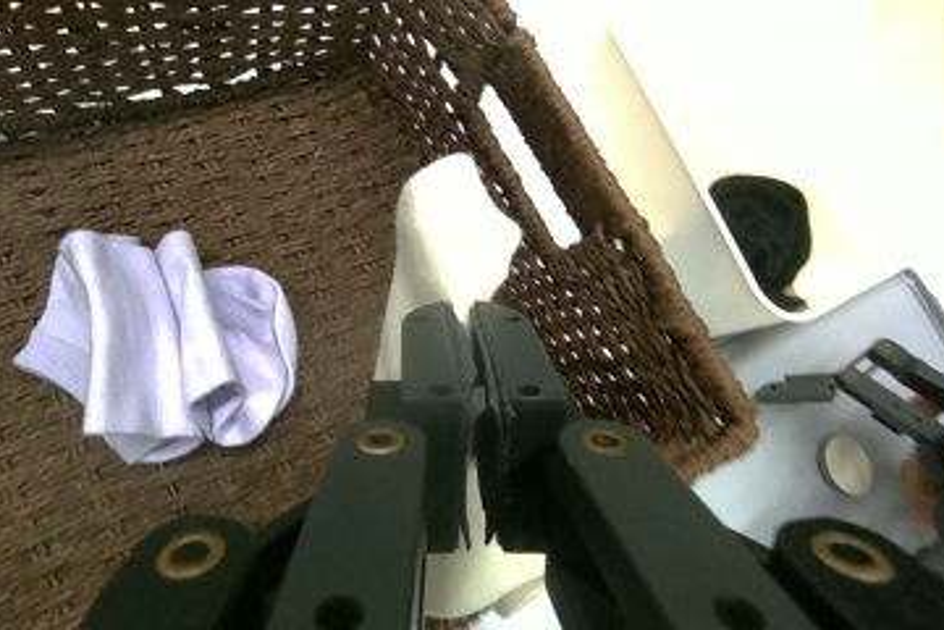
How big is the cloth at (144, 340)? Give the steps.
Actual size ≈ 11.4 cm
Edges: (51, 290), (278, 411)
Size in the image = √((278 - 51)² + (411 - 290)²) = 257 px
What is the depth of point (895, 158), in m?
0.420
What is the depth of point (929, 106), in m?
0.436
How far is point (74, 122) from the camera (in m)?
0.276
